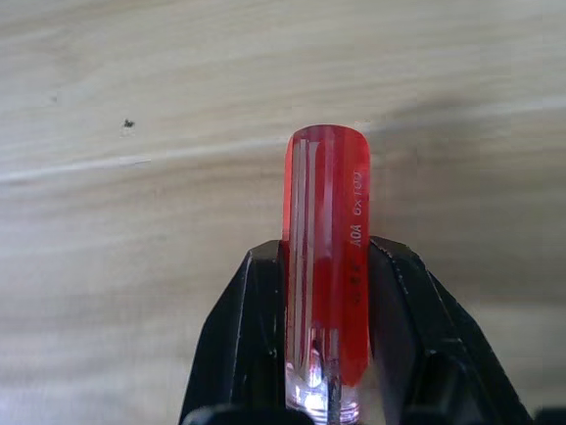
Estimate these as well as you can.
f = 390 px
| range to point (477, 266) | 11.0 cm |
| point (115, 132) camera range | 15.6 cm |
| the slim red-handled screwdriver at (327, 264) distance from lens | 9.2 cm |
